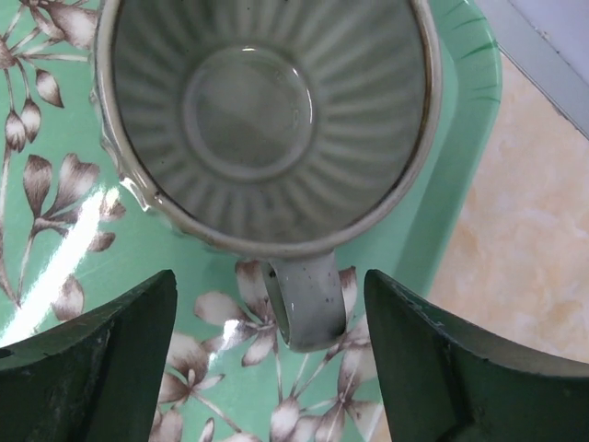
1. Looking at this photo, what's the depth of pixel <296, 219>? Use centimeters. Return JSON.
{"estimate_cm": 12.0}
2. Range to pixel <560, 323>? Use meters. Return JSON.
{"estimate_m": 0.227}
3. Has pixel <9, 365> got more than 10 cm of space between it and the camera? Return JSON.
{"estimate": false}
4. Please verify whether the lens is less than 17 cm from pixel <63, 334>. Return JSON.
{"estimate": true}
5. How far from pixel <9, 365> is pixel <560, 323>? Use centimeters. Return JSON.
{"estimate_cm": 25.8}
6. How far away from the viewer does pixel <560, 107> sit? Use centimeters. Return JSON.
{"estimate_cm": 20.8}
